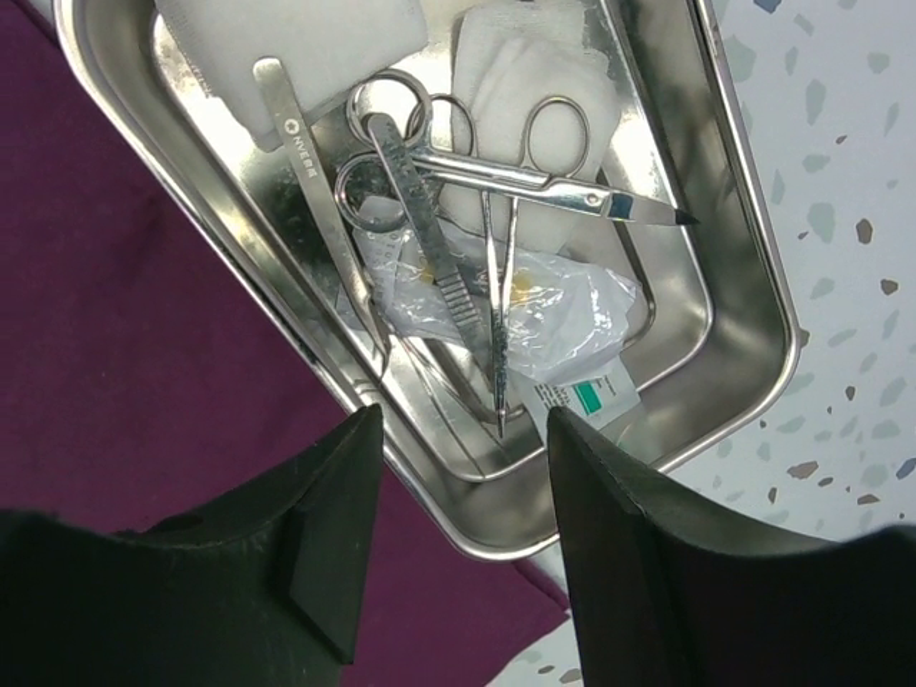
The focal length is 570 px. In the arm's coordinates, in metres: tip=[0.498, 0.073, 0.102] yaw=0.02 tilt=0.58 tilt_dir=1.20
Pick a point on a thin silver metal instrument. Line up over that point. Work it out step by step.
Thin silver metal instrument: pixel (278, 93)
Where the gripper would land: (418, 333)
Offset right in the picture: about -0.043 m
Offset up in the picture: about 0.085 m
Picture right, in the arm's axes = (cos(yaw), sin(yaw)) = (cos(0.02), sin(0.02)) = (1.000, 0.020)
Picture up, in the arm's axes = (-sin(yaw), cos(yaw)) = (-0.020, 1.000)
Move = offset right * picture right + offset up * picture up = -0.043 * (1.000, 0.020) + 0.085 * (-0.020, 1.000) = (-0.045, 0.084) m
New position = tip + move = (0.498, 0.073) + (-0.045, 0.084) = (0.453, 0.157) m
Length of the move = sqrt((-0.045)^2 + 0.084^2) = 0.095 m
Lined up before moving (within 0.02 m)? 0.095 >= 0.02, so no
